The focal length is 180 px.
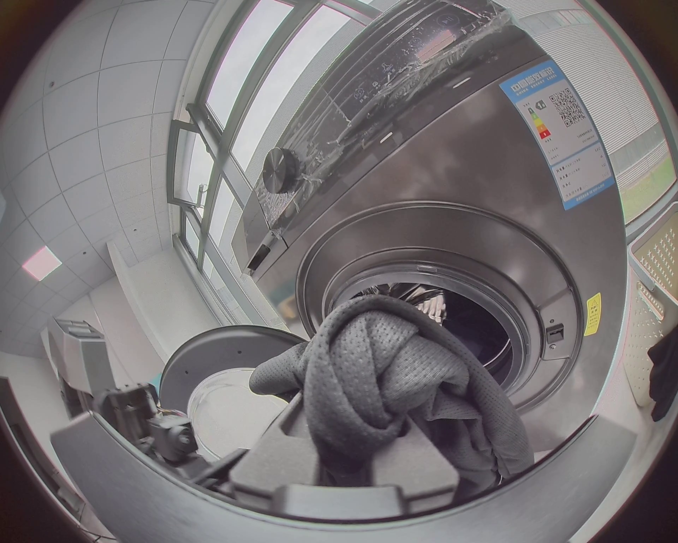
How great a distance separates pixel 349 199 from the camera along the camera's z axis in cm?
18.4

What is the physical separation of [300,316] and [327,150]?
12.12 inches

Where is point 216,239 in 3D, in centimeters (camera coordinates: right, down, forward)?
(-171.5, -43.9, 222.4)

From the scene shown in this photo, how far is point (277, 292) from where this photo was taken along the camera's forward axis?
0.369 meters

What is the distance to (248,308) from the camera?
2.440 m

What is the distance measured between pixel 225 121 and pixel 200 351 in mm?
1898

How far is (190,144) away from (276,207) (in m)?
2.526

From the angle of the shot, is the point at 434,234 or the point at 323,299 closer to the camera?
the point at 434,234

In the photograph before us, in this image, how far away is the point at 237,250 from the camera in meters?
0.383

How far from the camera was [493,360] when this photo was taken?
0.247 m

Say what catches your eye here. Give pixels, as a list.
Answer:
- cloth [396, 361]

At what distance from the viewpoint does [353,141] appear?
0.145 m

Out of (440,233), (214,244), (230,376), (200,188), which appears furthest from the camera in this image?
(214,244)

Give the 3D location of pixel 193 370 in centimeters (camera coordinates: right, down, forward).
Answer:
(-28.8, 19.5, 27.1)

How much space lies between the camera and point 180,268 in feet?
9.628

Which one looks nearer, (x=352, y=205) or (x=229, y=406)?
(x=352, y=205)

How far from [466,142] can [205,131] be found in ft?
7.082

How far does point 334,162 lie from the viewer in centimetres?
16.5
